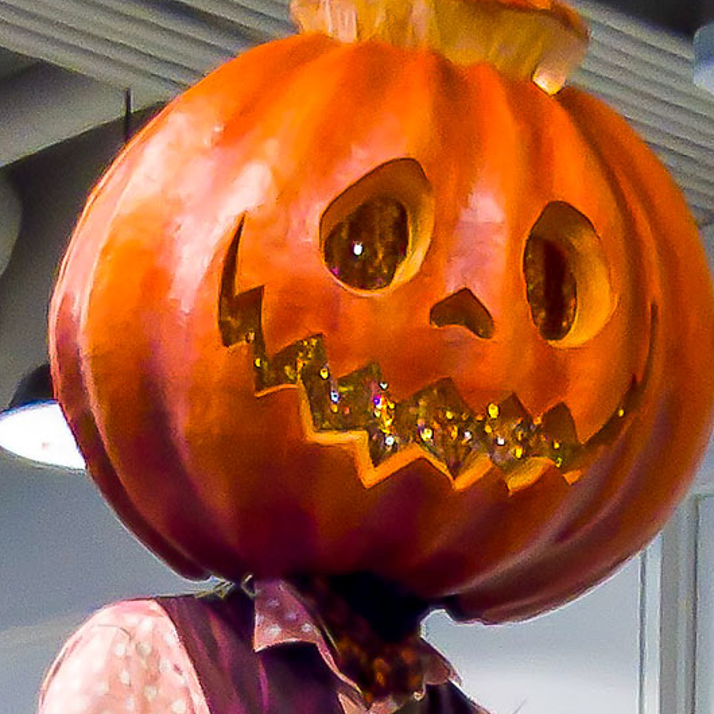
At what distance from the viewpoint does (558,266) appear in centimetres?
133

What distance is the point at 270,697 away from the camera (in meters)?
1.29

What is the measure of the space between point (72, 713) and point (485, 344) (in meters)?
0.30

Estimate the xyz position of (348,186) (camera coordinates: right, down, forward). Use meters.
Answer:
(0.00, -0.09, 1.25)

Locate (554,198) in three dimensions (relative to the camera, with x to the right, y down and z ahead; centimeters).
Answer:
(11, -9, 129)

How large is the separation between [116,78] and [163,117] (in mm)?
2698

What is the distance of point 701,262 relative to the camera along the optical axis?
4.53ft

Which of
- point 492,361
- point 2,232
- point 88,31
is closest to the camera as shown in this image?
point 492,361

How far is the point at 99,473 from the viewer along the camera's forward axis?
1.31 metres

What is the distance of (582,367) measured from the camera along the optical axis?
126 cm

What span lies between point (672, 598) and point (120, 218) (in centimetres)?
309

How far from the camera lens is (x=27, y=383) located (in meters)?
4.29

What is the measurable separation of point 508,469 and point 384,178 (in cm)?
18

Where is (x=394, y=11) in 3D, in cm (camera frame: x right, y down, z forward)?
(2, -20, 135)

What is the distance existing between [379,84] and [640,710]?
3069 mm

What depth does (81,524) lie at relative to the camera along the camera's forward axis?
5.59 m

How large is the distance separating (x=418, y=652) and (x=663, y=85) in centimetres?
261

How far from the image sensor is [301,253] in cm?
124

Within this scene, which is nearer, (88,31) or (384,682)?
(384,682)

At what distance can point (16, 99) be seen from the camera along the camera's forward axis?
466cm

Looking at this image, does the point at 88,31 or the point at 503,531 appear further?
the point at 88,31

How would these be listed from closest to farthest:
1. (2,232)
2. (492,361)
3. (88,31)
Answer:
(492,361) < (88,31) < (2,232)

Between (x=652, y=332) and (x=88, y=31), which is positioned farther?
(x=88, y=31)
